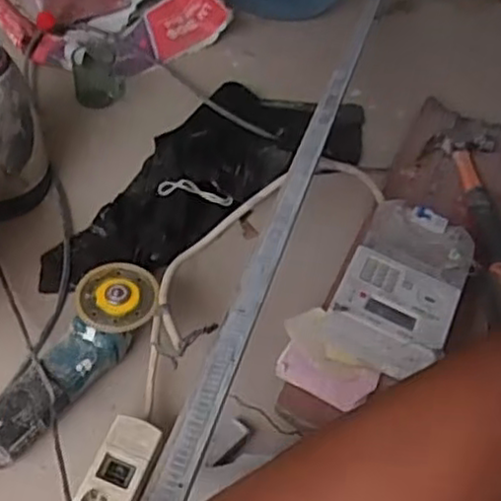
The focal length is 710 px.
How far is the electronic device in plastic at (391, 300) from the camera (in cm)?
89.6
